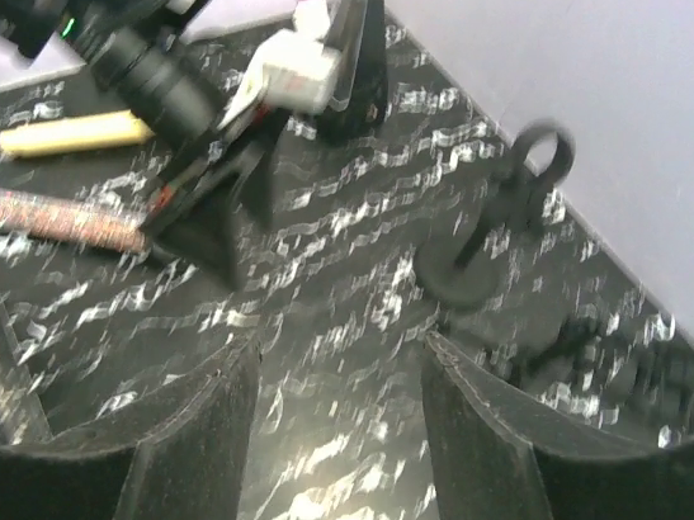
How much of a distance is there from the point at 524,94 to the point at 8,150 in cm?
69.3

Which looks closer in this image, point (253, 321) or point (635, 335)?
point (253, 321)

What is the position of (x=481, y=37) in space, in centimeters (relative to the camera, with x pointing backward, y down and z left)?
(-74.8, -33.0, -20.0)

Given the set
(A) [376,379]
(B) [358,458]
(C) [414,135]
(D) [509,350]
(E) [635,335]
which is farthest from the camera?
(C) [414,135]

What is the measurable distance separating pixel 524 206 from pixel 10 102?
67.5cm

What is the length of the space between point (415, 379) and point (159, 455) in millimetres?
510

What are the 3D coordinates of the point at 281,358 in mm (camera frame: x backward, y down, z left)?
(-545, 109, 73)

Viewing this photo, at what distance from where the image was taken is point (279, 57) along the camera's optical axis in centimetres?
29.7

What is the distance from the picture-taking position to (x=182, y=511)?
0.250 feet

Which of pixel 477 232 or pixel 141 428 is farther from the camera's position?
pixel 477 232

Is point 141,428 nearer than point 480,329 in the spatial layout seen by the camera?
Yes

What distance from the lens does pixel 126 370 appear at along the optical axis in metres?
0.514

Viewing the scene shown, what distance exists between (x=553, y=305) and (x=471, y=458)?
1.955 feet

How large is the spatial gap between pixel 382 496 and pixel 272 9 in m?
0.794

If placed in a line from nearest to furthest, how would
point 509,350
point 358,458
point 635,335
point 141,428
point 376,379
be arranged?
1. point 141,428
2. point 358,458
3. point 376,379
4. point 509,350
5. point 635,335

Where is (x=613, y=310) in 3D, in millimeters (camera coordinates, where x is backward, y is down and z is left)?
(-642, 65, -346)

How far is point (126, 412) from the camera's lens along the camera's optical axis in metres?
0.086

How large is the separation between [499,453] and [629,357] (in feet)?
2.081

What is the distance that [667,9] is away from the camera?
529 mm

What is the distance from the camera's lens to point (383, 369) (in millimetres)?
555

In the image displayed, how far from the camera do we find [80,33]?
0.972 ft

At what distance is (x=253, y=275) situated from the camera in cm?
59.2

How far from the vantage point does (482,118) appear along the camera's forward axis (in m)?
0.790
